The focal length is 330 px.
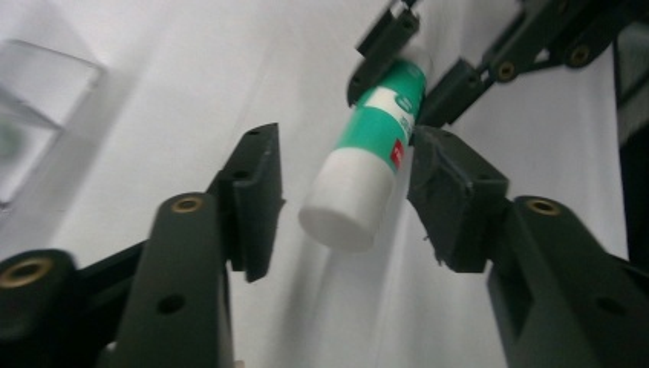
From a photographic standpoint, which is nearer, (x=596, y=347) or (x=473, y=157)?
(x=596, y=347)

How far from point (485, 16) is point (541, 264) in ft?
0.661

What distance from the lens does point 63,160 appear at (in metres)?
0.157

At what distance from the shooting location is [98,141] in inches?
6.37

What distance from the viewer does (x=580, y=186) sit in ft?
0.558

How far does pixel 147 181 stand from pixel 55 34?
108 mm

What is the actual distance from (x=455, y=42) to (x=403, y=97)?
0.330ft

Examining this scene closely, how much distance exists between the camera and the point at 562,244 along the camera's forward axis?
6.4 cm

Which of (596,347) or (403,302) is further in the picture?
(403,302)

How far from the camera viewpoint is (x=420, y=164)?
0.106 m

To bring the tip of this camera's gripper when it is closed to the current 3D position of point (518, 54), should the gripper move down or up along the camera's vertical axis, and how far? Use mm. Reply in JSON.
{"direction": "up", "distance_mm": 41}

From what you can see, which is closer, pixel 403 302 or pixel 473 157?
pixel 473 157

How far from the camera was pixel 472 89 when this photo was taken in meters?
0.127

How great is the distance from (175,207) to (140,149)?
0.104 m

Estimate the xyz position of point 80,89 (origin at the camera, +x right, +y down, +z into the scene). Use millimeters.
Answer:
(-126, -49, 170)

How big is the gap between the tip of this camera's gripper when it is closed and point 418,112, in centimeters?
5.3

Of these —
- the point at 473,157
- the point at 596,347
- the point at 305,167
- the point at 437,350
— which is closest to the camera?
the point at 596,347

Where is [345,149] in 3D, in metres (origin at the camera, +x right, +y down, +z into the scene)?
(0.007, -0.012, 0.110)

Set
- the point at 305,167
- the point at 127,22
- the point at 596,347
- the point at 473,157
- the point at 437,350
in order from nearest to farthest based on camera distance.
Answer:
the point at 596,347 → the point at 473,157 → the point at 437,350 → the point at 305,167 → the point at 127,22

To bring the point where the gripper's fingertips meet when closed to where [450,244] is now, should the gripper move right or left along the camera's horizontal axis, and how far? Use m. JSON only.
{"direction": "right", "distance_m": 0.028}

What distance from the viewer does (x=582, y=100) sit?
0.190 m

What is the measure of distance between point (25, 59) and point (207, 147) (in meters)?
0.112

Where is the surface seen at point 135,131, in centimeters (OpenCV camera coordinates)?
(-9.4, -2.7, 16.5)

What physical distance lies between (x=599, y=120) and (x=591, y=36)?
0.332 feet

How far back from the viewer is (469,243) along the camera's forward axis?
84mm

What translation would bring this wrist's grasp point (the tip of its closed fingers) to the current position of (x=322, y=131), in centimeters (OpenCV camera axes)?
(-0.6, -2.3, 6.4)

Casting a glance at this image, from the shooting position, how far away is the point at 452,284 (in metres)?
0.148
